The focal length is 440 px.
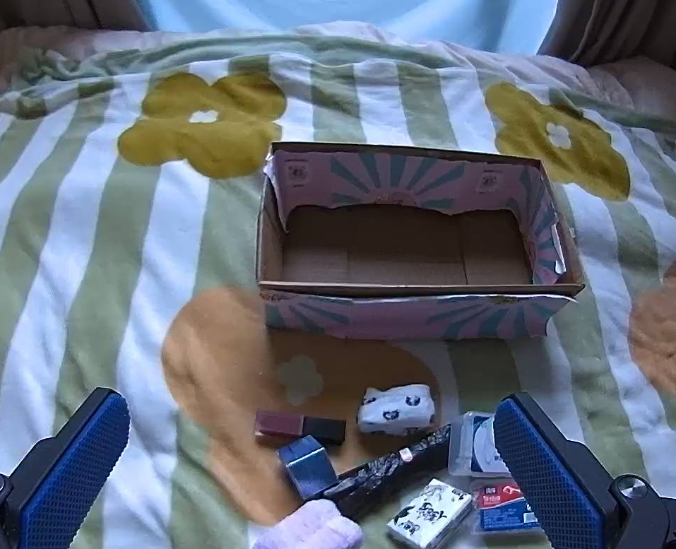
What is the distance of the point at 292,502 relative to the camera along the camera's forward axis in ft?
1.162

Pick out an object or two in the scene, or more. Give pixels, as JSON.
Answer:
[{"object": "open cardboard box", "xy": [412, 311]}, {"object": "printed tissue pack", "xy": [429, 518]}, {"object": "dark patterned strip", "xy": [394, 467]}, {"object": "rolled white sock", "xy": [394, 407]}, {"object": "pink sponge", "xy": [306, 548]}, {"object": "small blue block", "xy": [306, 463]}]

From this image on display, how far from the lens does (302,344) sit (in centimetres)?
45.3

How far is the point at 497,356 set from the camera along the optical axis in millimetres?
454

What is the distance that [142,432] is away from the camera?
37.4 centimetres
